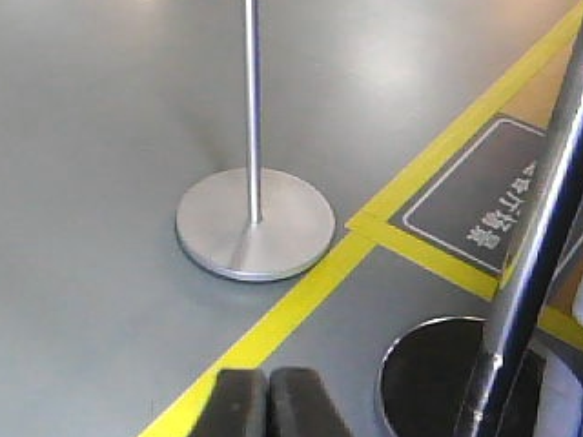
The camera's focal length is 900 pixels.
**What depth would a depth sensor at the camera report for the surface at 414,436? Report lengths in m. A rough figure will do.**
1.3 meters.

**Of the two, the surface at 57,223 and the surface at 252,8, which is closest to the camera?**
The surface at 252,8.

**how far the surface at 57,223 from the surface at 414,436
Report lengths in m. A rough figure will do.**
0.7 meters.

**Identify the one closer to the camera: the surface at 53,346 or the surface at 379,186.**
The surface at 53,346.

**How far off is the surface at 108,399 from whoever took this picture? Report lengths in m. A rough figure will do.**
1.3 meters.

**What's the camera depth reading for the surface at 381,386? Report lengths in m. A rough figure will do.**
1.3 meters.

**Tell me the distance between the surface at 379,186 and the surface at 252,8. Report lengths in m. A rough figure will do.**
0.6 meters.

